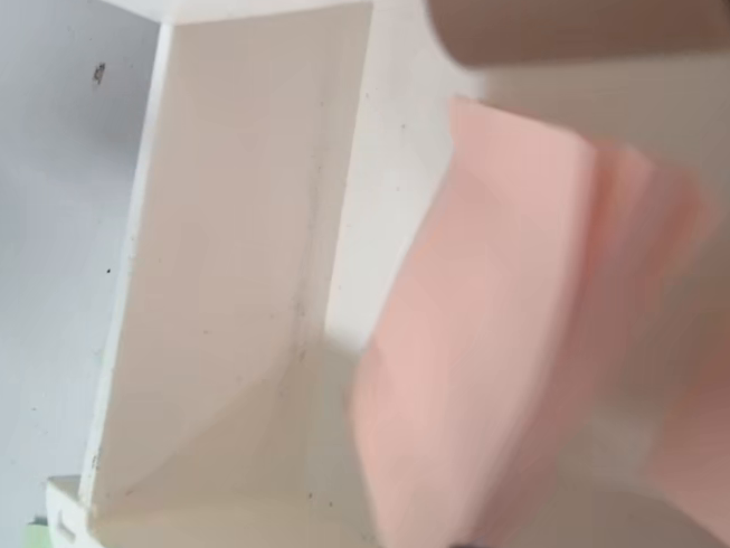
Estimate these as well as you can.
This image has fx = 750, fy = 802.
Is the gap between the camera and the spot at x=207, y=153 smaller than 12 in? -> Yes
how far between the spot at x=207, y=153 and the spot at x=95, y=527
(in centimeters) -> 8.0 cm
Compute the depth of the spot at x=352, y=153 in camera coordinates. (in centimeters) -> 20.3 cm
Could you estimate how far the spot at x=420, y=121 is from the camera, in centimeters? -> 19.1 cm
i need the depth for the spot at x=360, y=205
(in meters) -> 0.202 m
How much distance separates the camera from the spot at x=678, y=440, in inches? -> 6.1 in
